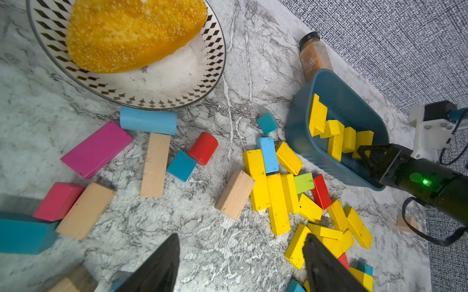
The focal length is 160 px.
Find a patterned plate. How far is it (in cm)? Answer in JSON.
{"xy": [169, 84], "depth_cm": 22.9}
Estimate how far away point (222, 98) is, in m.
0.27
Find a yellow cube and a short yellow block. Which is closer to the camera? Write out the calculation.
Yellow cube: pixel (350, 132), depth: about 35.8 cm
Short yellow block: pixel (288, 158), depth: about 29.3 cm
Compare the depths: 29.3 < 35.8
Closer: short yellow block
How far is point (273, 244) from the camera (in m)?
0.27
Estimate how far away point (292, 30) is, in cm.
37.7
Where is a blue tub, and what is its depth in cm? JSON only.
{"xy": [348, 110], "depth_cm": 37.0}
